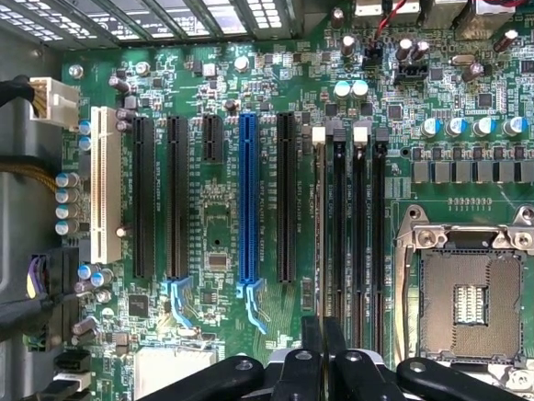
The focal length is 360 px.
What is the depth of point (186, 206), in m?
0.204
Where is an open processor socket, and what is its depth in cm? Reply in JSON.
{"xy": [471, 302], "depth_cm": 18.7}
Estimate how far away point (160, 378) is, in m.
0.201
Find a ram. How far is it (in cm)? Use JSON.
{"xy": [318, 214], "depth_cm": 19.7}
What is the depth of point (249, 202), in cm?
19.5
